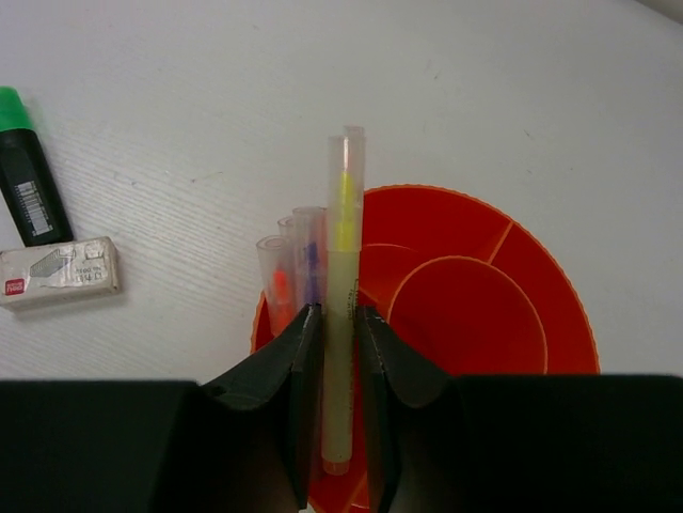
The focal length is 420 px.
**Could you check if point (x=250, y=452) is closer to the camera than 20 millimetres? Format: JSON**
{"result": false}

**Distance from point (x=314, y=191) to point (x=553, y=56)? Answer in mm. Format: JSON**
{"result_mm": 276}

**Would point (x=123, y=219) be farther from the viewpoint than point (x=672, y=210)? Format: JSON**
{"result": false}

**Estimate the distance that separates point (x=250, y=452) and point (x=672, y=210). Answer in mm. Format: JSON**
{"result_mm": 426}

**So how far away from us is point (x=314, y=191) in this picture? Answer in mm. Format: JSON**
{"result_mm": 285}

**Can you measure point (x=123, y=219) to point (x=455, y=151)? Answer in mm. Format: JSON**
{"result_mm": 238}

